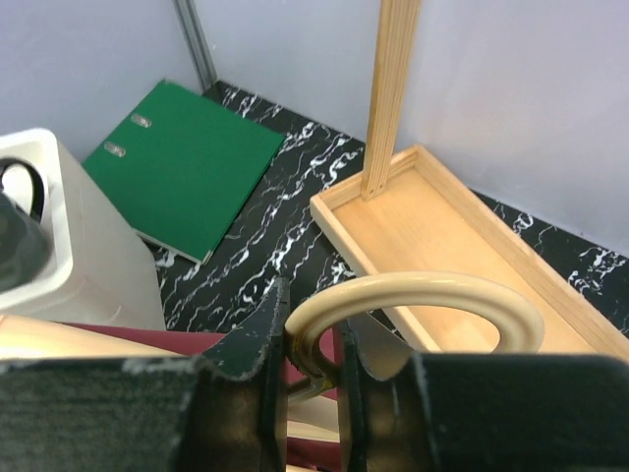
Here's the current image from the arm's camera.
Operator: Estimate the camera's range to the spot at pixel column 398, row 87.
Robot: Looks like 19.9in.
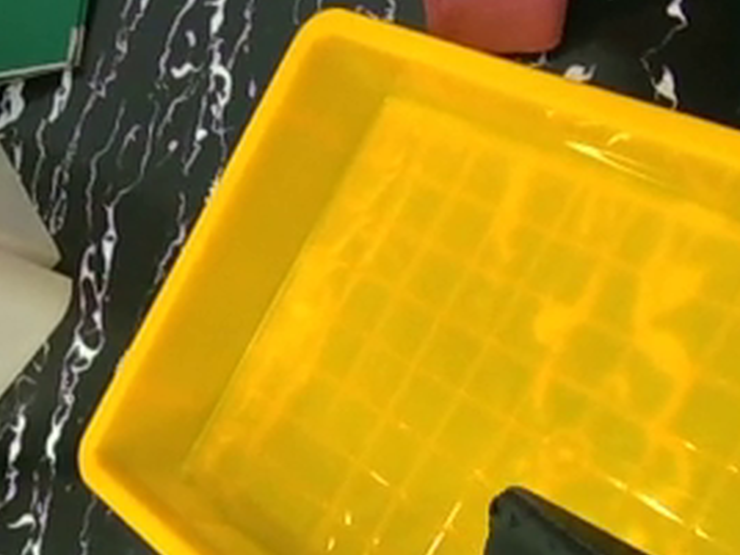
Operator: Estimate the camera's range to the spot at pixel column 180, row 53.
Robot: Looks like 25.4in.
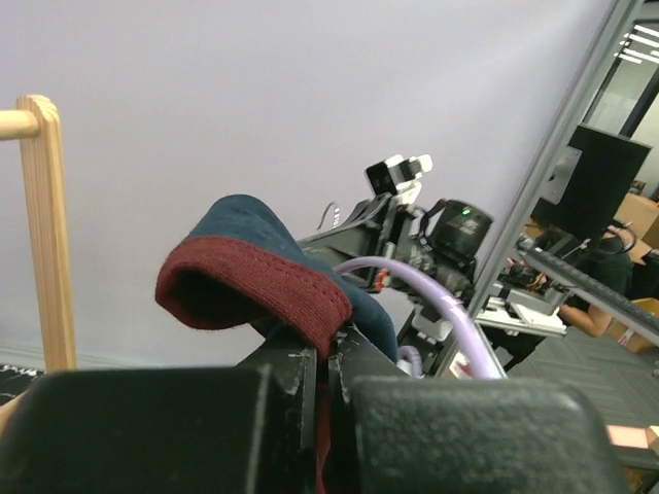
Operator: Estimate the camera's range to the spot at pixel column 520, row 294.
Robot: Looks like 36.0in.
